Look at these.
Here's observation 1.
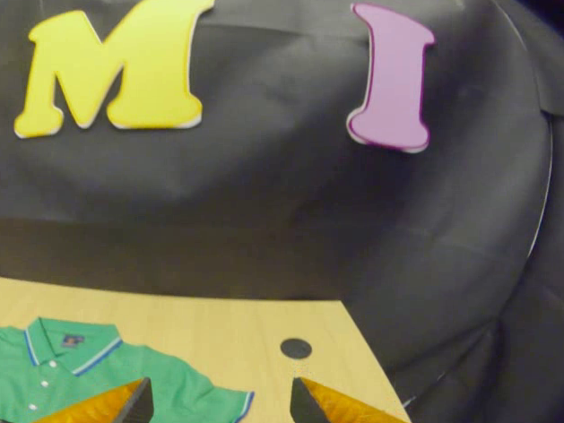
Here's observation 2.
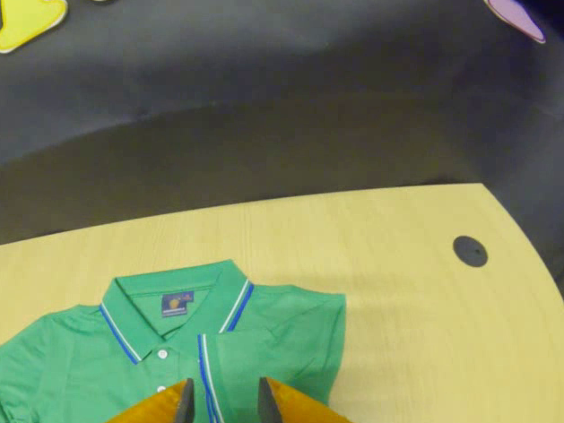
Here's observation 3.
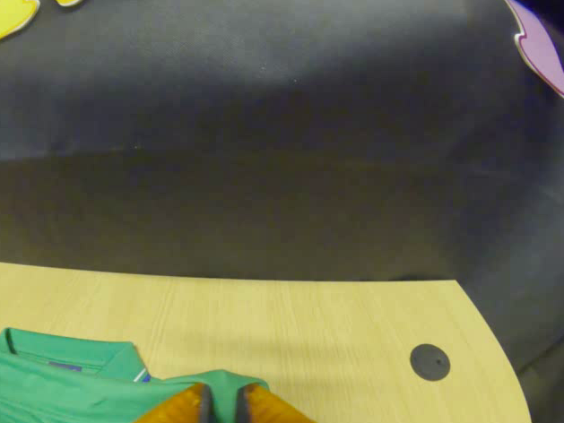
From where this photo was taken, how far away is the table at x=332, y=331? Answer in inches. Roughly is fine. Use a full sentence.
From the lens, the table at x=332, y=331 is about 11 inches away.
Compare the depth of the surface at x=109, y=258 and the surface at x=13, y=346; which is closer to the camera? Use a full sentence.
Comparing how far the surface at x=109, y=258 and the surface at x=13, y=346 are from the camera, the nearer is the surface at x=13, y=346.
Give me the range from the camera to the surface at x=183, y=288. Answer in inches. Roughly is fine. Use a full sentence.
The depth of the surface at x=183, y=288 is 11 inches.
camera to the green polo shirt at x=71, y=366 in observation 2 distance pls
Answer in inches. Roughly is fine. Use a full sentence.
The green polo shirt at x=71, y=366 in observation 2 appears at a camera distance of 7 inches.
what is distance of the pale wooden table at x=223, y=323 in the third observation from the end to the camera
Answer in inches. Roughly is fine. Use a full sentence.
Along the camera's viewing axis, the pale wooden table at x=223, y=323 in the third observation from the end is 18 inches out.
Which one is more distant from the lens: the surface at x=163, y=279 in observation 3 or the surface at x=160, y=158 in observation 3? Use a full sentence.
In terms of distance to the camera, between the surface at x=163, y=279 in observation 3 and the surface at x=160, y=158 in observation 3 the larger belongs to the surface at x=163, y=279 in observation 3.
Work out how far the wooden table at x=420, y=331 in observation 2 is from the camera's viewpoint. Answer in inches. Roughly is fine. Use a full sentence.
The wooden table at x=420, y=331 in observation 2 sits 9 inches from the camera.
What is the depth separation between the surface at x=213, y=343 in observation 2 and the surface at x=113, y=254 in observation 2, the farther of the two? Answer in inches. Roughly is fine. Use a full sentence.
Behind the surface at x=213, y=343 in observation 2, at a greater camera distance, sits the surface at x=113, y=254 in observation 2, by 4 inches.
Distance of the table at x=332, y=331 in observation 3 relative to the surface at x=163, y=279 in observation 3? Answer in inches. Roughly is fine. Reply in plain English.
Straight-line distance, the surface at x=163, y=279 in observation 3 to the table at x=332, y=331 in observation 3: 8 inches.
